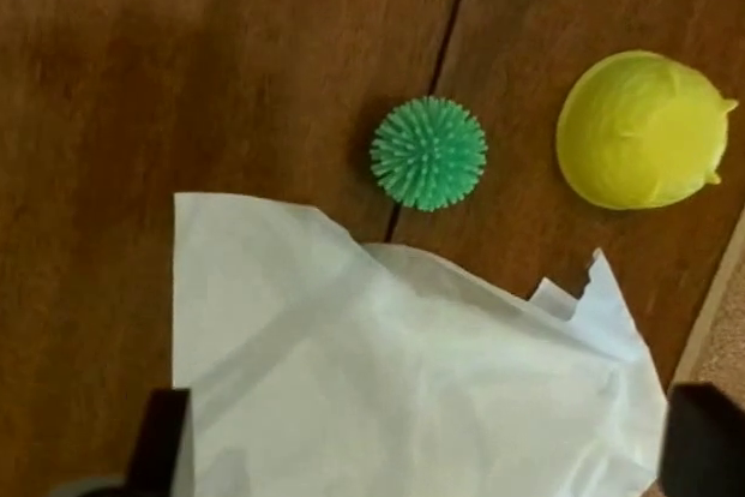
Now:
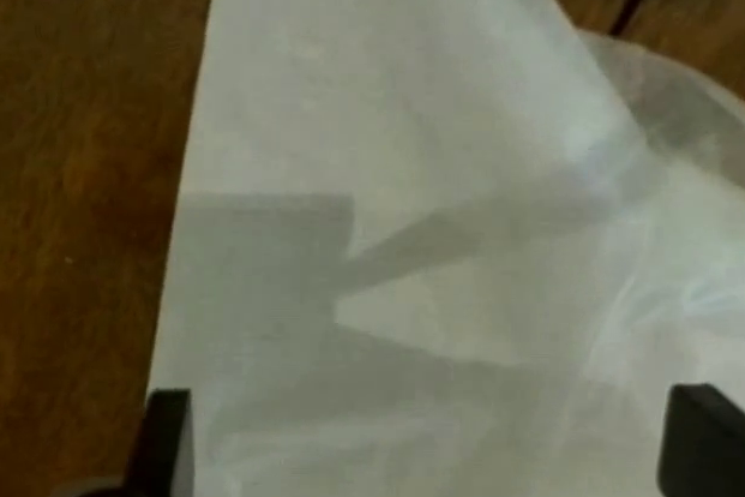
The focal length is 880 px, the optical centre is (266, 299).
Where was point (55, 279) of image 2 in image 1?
[110, 438]
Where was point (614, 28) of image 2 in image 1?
[386, 238]
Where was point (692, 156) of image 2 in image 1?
[443, 294]
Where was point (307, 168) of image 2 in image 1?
[242, 345]
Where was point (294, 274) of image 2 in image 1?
[247, 404]
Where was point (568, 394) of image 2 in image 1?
[414, 436]
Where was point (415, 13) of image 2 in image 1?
[281, 255]
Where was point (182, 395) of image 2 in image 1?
on the gripper
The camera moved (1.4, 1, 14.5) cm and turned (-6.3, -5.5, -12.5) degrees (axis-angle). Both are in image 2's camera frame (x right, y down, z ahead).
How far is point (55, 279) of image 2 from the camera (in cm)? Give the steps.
In image 1: (110, 438)
Lens distortion: small
Corrected for the turn = (110, 438) rotated by (6.3, 5.5, 12.5) degrees = (181, 313)
Parallax in x = 181 − 55 = 126 px
Pixels from centre = 181 − 266 = -85 px
Depth = (focal length × move right − pixels from centre × move ahead) ÷ parallax = (880 × 1.4 − (-85) × 14.5) ÷ 126 = (1232 − (-1232.5)) ÷ 126 = 2464.5 ÷ 126 = 19.6 cm
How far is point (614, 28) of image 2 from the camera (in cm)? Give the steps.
In image 1: (386, 238)
Lens distortion: small
Corrected for the turn = (386, 238) rotated by (6.3, 5.5, 12.5) degrees = (496, 176)
Parallax in y = 176 − 28 = 148 px
Pixels from centre = 176 − 299 = -123 px
Depth = (focal length × move down − pixels from centre × move ahead) ÷ parallax = (880 × 1 − (-123) × 14.5) ÷ 148 = (880 − (-1783.5)) ÷ 148 = 2663.5 ÷ 148 = 18.0 cm
